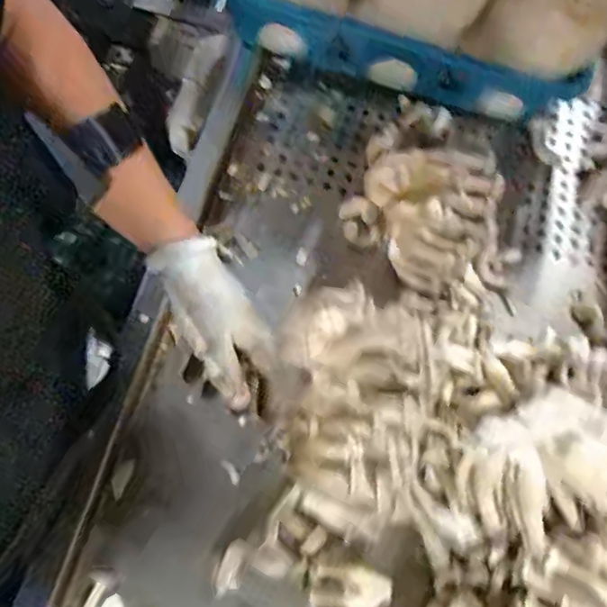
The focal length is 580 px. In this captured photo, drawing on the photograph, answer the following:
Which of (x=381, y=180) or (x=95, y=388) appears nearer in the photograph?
(x=95, y=388)

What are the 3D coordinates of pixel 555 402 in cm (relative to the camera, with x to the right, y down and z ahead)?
(23.8, 9.3, 55.3)

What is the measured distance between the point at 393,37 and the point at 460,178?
0.21m

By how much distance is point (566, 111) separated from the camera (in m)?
0.79

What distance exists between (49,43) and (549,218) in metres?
0.58

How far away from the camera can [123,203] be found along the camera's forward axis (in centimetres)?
45.4

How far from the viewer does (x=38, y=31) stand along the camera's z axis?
1.326ft

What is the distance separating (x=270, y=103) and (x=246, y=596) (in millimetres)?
555

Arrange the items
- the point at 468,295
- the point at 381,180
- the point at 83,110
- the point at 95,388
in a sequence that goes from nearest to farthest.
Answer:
the point at 83,110 → the point at 95,388 → the point at 381,180 → the point at 468,295

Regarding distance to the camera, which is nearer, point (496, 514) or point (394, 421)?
point (394, 421)

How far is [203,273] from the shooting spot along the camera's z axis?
0.44 metres

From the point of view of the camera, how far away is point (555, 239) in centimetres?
70.2

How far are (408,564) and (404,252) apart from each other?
30.3cm

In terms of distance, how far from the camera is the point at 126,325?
52.9 centimetres

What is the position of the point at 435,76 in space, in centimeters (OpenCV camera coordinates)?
(15.8, -27.3, 70.0)

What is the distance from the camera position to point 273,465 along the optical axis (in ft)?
1.85

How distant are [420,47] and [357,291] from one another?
14.31 inches

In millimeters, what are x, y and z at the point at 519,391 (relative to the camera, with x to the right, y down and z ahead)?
(218, 89, 591)

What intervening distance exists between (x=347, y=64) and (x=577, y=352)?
1.429ft

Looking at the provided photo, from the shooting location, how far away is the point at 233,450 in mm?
572

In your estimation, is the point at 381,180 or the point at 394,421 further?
the point at 381,180

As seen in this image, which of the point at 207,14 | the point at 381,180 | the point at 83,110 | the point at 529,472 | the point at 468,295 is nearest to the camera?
the point at 83,110

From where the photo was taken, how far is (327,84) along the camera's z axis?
2.469 ft
